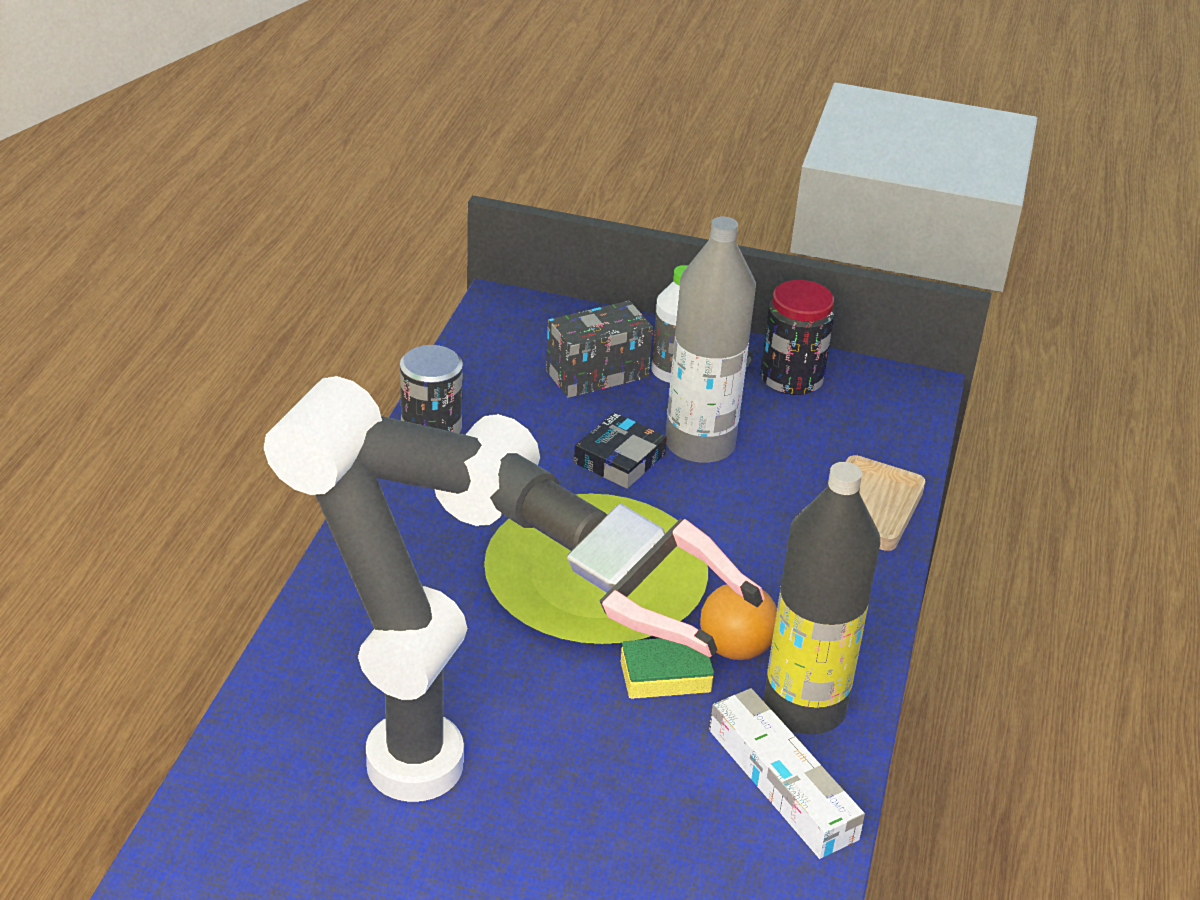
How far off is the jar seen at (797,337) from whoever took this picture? 7.4 ft
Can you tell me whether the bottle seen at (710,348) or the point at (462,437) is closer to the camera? the point at (462,437)
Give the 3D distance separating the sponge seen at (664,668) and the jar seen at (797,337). 1.8 ft
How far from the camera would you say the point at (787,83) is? 14.3 ft
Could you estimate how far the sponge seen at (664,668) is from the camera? 6.1 ft
